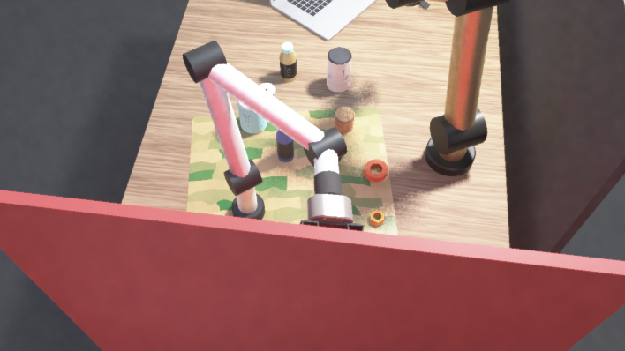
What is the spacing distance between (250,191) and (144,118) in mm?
1374

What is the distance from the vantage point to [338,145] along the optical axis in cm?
121.9

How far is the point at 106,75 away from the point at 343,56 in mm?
1519

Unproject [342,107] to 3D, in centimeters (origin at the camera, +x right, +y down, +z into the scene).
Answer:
(8.1, -18.4, 162.9)

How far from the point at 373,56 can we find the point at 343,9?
0.689ft

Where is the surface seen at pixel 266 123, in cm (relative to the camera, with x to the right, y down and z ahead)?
(-12.8, -14.4, 164.5)

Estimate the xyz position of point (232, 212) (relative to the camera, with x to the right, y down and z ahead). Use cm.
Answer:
(-20.0, 9.4, 149.3)

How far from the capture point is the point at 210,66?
1.156 meters

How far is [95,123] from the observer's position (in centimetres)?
258.4

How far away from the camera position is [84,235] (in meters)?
0.921

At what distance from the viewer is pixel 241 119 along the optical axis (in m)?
1.611

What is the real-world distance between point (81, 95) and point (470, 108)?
6.225 feet

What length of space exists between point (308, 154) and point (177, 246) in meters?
0.417

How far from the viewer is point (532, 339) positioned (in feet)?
3.438

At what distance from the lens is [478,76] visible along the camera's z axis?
135.7cm

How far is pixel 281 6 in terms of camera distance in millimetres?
1904

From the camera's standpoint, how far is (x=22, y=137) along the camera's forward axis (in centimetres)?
254.4
